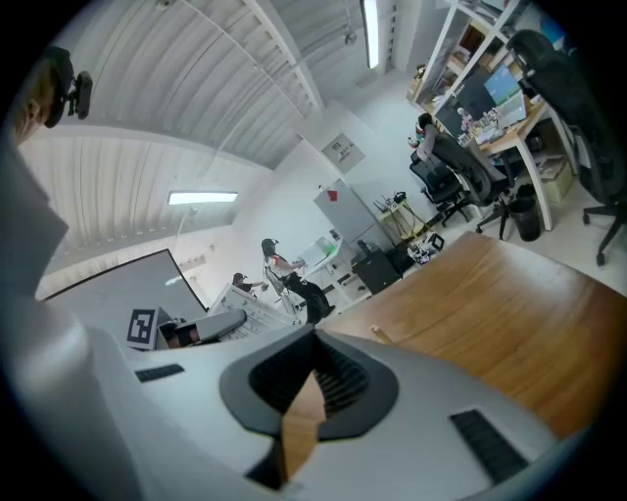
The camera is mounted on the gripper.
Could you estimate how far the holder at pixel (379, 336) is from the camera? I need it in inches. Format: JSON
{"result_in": 10.1}
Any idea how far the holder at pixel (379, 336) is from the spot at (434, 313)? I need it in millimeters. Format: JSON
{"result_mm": 126}
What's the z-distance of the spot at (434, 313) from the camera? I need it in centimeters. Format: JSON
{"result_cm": 24.4}
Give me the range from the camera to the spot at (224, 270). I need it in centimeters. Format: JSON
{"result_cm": 387.6}
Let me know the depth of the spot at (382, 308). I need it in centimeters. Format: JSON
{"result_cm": 38.5}
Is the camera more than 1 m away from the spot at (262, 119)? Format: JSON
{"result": true}
